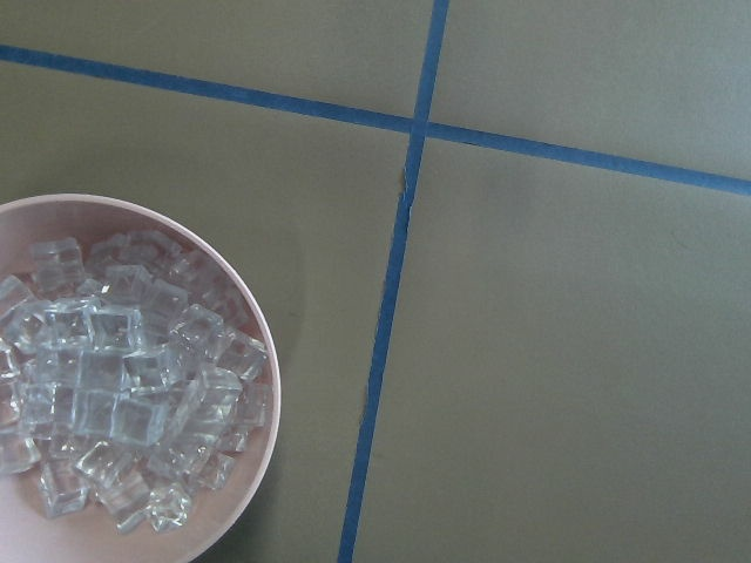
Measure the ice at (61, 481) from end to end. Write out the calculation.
Physical span ≈ 3.1 cm
Edge pixels: (56, 459), (70, 512)
Span in the image = √((70 - 56)² + (512 - 459)²) = 55 px
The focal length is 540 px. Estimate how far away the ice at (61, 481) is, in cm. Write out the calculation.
Distance from the camera = focal length · physical span / span in the image = 540 · 3.1 / 55 = 30.4 cm
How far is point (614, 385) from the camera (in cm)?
38.0
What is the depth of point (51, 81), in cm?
35.5
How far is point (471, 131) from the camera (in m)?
0.369
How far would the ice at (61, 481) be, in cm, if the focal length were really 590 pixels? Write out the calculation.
Distance from the camera = focal length · physical span / span in the image = 590 · 3.1 / 55 = 33.3 cm
